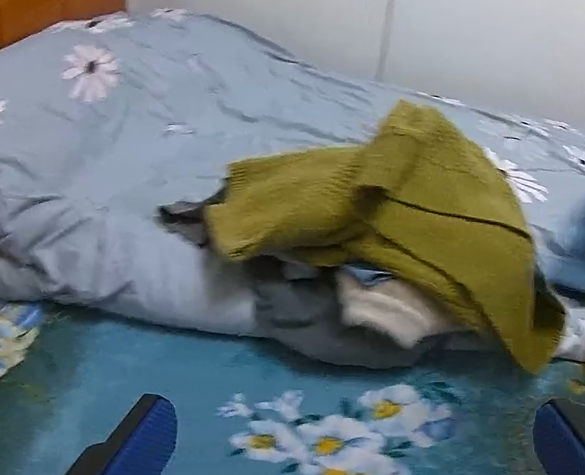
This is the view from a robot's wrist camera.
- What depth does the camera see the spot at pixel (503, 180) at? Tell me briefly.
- About 0.460 m from the camera.
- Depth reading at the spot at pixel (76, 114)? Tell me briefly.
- 0.674 m from the camera.
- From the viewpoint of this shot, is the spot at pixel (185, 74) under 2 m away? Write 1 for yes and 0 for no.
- 1
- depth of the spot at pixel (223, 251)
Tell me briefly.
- 0.454 m, roughly.
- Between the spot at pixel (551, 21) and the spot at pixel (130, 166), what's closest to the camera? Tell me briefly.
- The spot at pixel (130, 166) is nearer.
